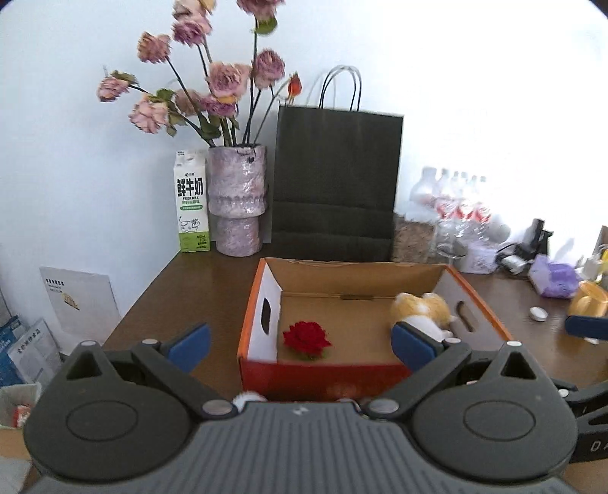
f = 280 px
- the open cardboard box located at [262, 322] distance to camera: 0.350 meters.
- the yellow-and-white plush toy located at [422, 310] distance from viewpoint: 0.368 meters.
- the red rose located at [306, 336] vs the milk carton located at [192, 207] closest: The red rose.
